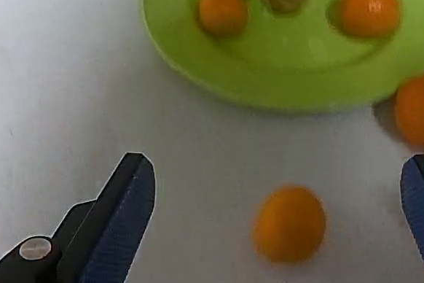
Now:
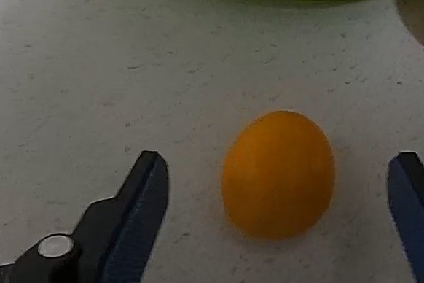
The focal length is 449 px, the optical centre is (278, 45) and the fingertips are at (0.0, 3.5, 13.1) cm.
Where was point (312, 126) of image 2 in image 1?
[311, 195]
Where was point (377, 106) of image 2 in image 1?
[358, 186]
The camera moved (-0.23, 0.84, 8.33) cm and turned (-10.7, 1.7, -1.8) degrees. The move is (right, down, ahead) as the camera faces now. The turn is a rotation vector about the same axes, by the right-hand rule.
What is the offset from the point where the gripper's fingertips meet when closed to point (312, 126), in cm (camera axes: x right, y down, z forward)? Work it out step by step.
Match in image 1: (311, 195)
Lens distortion: too large to triangulate
Depth ~ 13.0 cm
Right of the camera = (x - centre x) * depth / focal length = (312 - 278) * 13.0 / 449 = 1.0 cm
Down from the camera = (y - centre y) * depth / focal length = (126 - 45) * 13.0 / 449 = 2.3 cm
Offset = (right, down, depth) - fingertips = (1.0, 2.3, 13.0) - (0.0, 3.5, 13.1) = (1.0, -1.2, -0.1) cm
Would the fingertips close on that exact spot? maybe
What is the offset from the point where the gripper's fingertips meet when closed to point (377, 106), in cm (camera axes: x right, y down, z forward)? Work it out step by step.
Match in image 1: (358, 186)
Lens distortion: too large to triangulate
Depth ~ 16.2 cm
Right of the camera = (x - centre x) * depth / focal length = (377 - 278) * 16.2 / 449 = 3.6 cm
Down from the camera = (y - centre y) * depth / focal length = (106 - 45) * 16.2 / 449 = 2.2 cm
Offset = (right, down, depth) - fingertips = (3.6, 2.2, 16.2) - (0.0, 3.5, 13.1) = (3.6, -1.3, 3.1) cm
Would the fingertips close on that exact spot? no
